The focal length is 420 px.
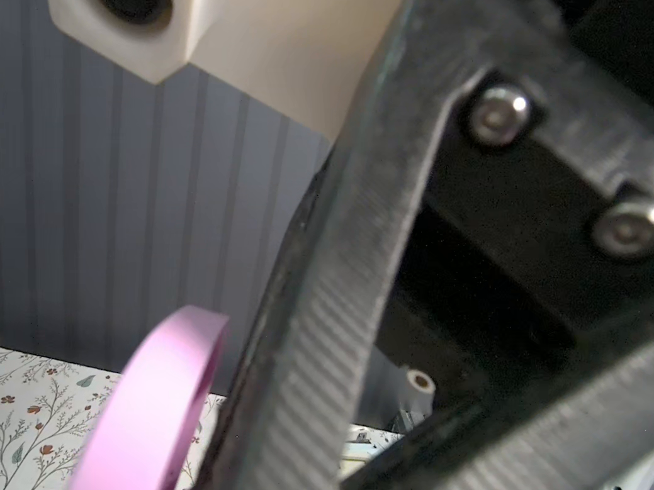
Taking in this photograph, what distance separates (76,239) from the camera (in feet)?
1.96

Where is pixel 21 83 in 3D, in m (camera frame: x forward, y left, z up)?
(0.539, 0.415, 0.204)

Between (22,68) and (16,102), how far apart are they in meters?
0.04

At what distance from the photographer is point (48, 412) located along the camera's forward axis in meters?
0.49

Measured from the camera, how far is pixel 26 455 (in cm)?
42.8

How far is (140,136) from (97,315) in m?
0.28

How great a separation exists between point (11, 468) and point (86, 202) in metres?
0.34

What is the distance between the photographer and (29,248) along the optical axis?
59.8cm

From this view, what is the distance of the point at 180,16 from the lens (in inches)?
3.17

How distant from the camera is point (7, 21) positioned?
520 mm

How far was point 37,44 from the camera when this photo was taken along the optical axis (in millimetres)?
529

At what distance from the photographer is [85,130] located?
1.837 ft

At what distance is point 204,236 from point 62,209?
21.5 cm

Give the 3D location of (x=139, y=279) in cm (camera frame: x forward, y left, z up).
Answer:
(62.2, 29.3, -5.1)

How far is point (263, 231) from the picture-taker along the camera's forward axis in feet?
2.02

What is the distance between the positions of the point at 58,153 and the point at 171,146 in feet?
0.54

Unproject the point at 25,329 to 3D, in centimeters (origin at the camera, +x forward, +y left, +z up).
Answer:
(63.2, 50.2, -13.2)
